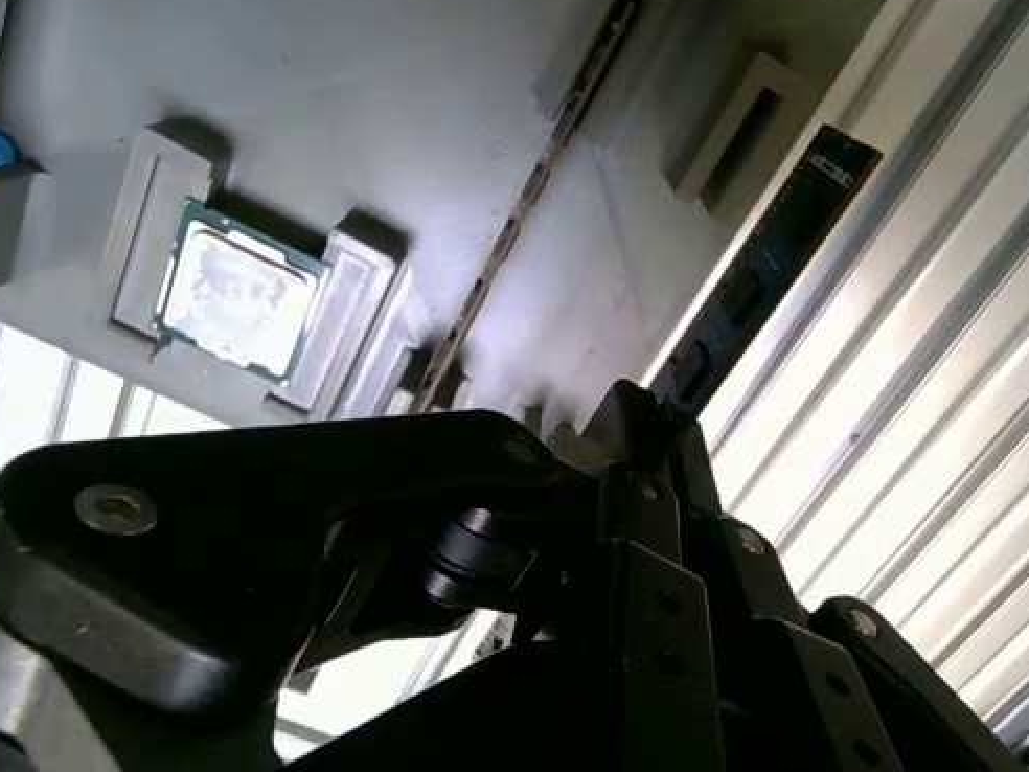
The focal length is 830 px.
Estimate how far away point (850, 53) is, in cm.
19.6
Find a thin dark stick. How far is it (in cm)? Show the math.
Pixel: (776, 252)
Endpoints: (667, 409), (853, 138)
Apparent size = √((853 - 667)² + (409 - 138)²) = 329 px
True size ≈ 5.4 cm
Distance = focal length · true size / apparent size = 830 · 5.4 / 329 = 13.6 cm
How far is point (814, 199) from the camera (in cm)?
13.0
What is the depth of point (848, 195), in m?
0.125
